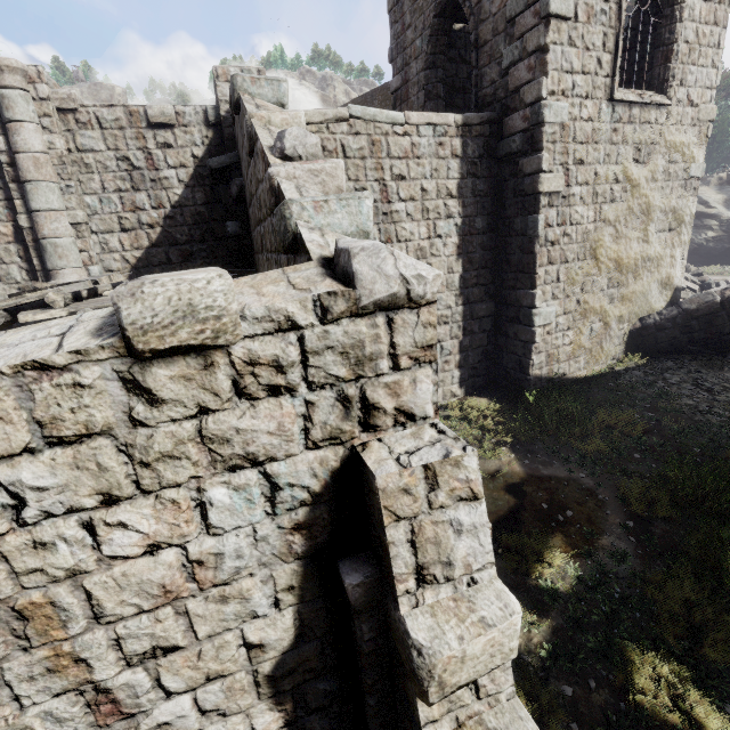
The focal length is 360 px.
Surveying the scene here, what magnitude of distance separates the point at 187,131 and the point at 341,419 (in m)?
10.4

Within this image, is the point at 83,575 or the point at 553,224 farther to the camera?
the point at 553,224

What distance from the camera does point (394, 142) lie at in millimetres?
7504

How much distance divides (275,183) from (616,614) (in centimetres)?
694

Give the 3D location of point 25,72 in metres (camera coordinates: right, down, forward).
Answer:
(-7.55, -6.51, 8.12)

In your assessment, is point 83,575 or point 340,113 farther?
point 340,113

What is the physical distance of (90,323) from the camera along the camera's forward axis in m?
2.37

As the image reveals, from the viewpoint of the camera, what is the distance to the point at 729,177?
70.6 feet

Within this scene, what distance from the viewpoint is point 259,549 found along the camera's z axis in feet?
9.37

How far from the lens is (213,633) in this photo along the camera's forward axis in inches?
115

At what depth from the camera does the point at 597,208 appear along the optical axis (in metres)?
8.58

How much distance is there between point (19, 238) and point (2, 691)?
34.4 ft

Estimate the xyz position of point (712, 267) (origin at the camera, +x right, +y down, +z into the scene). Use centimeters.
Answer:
(1974, -554, 2075)

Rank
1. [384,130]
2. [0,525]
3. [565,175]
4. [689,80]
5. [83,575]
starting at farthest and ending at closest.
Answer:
[689,80], [565,175], [384,130], [83,575], [0,525]

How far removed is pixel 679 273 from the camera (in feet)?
34.7

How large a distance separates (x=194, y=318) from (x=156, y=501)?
51.6 inches

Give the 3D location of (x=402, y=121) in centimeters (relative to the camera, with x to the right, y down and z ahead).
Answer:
(76, -496, 744)

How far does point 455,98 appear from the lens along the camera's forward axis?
12305 mm

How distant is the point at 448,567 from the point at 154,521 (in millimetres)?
2086

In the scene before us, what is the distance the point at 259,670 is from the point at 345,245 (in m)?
3.66

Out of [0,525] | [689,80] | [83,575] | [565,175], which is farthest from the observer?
[689,80]

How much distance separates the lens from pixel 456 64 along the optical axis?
12.0 m

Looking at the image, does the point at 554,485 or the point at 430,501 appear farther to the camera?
the point at 554,485
